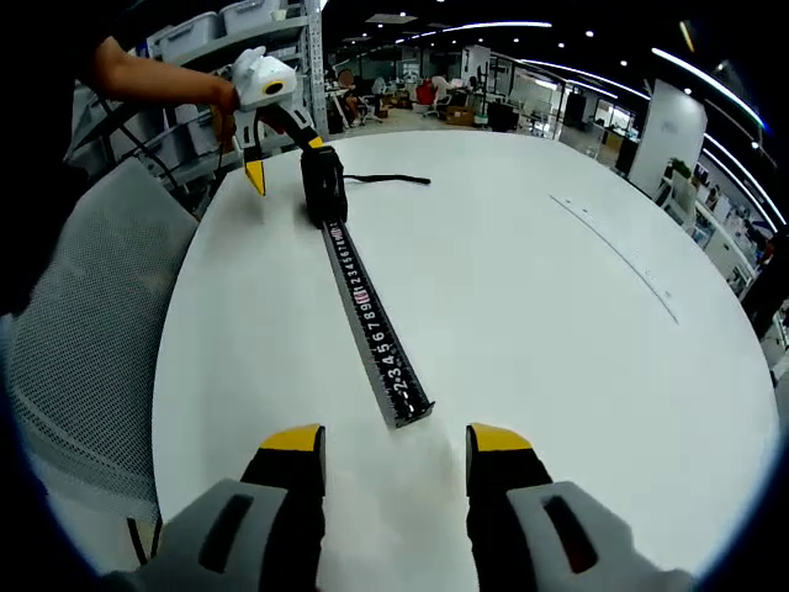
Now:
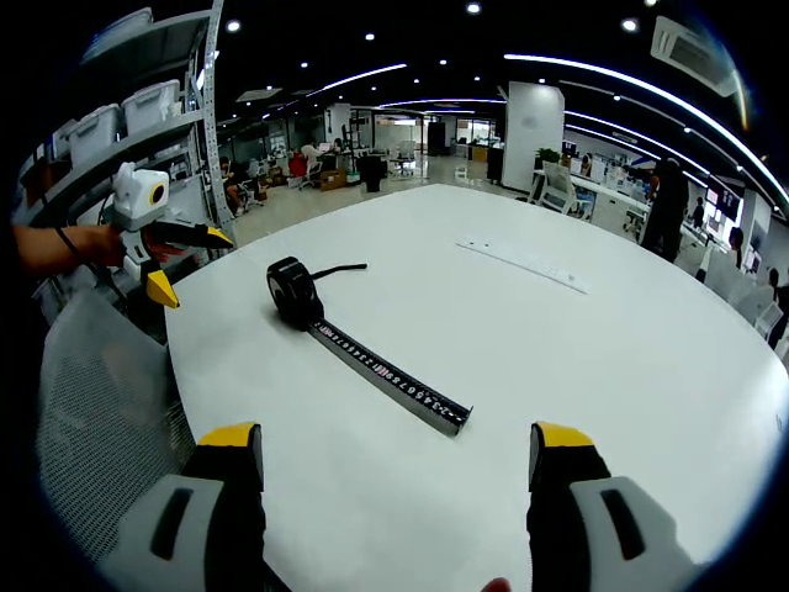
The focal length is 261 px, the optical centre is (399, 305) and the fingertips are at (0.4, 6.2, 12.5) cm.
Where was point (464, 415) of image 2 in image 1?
[421, 409]
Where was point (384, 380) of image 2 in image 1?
[354, 309]
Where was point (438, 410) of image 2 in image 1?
[392, 380]
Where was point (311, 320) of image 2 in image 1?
[329, 217]
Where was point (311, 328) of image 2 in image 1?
[323, 227]
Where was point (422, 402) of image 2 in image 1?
[378, 360]
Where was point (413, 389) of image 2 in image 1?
[382, 336]
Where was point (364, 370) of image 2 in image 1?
[343, 288]
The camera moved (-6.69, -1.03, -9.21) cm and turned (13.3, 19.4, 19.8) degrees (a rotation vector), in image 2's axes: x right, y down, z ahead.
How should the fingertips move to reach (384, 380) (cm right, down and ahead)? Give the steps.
In image 1: (354, 309)
Lens distortion: small
Without the rotation = (354, 309) rotated by (-13.3, -19.4, -19.8) degrees = (267, 410)
Parallax in x = 267 - 384 = -117 px
Pixels from centre = 267 - 399 = -132 px
Depth = (focal length × move right - pixels from centre × move ahead) / parallax = (261 × (-6.69) - (-132) × (-9.21)) / (-117) = (-1746.09 - 1215.72) / (-117) = -2961.81 / (-117) = 25.3 cm
Right of the camera ≈ -1.6 cm
Down from the camera ≈ 7.6 cm
From the fingertips = (right, down, depth) - fingertips = (-1.6, 7.6, 25.3) - (0.4, 6.2, 12.5) = (-2.0, 1.4, 12.8) cm
Is that point where the fingertips would close? no
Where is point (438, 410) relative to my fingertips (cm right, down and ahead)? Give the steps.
In image 1: (392, 380)
Lens distortion: small
Without the rotation = (392, 380) rotated by (-13.3, -19.4, -19.8) degrees = (338, 471)
Parallax in x = 338 - 438 = -100 px
Pixels from centre = 338 - 399 = -61 px
Depth = (focal length × move right - pixels from centre × move ahead) / parallax = (261 × (-6.69) - (-61) × (-9.21)) / (-100) = (-1746.09 - 561.81) / (-100) = -2307.9 / (-100) = 23.1 cm
Right of the camera ≈ 3.6 cm
Down from the camera ≈ 9.9 cm
From the fingertips = (right, down, depth) - fingertips = (3.6, 9.9, 23.1) - (0.4, 6.2, 12.5) = (3.2, 3.7, 10.6) cm
Is that point where the fingertips would close? no
